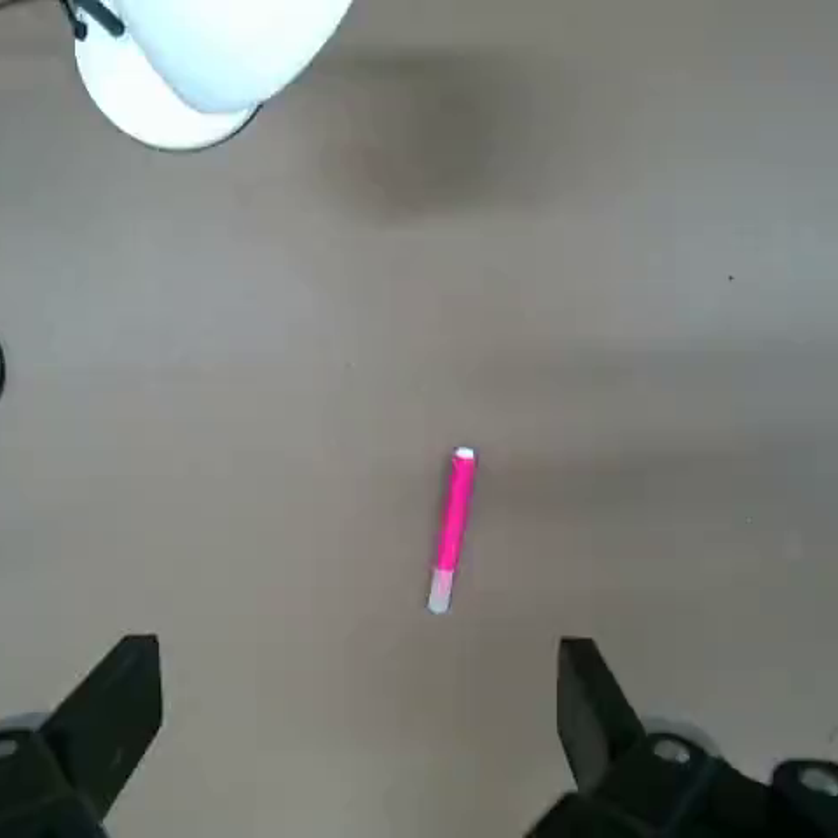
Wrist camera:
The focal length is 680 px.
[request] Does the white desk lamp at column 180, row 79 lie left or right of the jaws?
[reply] Left
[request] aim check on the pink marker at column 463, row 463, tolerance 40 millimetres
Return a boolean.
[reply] False
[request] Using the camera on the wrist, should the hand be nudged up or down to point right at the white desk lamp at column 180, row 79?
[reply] Up
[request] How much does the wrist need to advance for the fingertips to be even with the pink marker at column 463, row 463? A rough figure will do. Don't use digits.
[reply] Three hundred sixty-five millimetres
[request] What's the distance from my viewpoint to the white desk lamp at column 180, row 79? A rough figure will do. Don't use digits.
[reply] Two hundred forty-six millimetres
